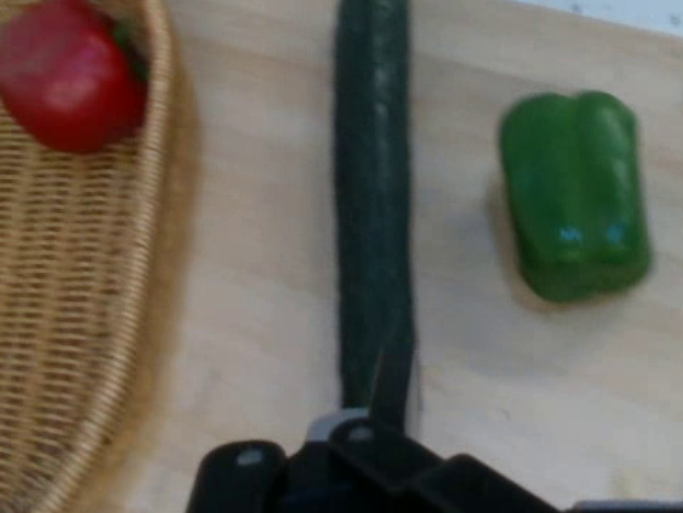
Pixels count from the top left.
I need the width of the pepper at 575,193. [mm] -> Around 55 mm, I'd say.
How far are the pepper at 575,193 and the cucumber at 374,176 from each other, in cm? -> About 9.9 cm apart.
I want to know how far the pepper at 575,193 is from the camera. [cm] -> The pepper at 575,193 sits about 35.4 cm away.
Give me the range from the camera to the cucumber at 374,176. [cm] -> 40.0 cm.
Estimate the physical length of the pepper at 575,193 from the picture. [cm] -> I'd put the pepper at 575,193 at 8.9 cm.
